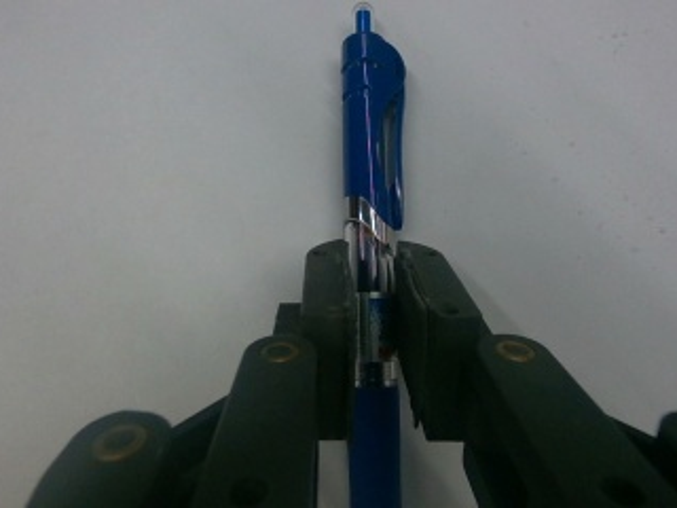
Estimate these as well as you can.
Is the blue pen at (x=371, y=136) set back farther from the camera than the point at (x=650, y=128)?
No
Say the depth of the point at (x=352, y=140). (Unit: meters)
0.093 meters
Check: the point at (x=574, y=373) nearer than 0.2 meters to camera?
Yes
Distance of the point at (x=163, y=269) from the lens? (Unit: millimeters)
115 millimeters
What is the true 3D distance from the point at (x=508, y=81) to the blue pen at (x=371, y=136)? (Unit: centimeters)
5.5 centimeters
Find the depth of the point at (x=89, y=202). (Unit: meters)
0.118 meters
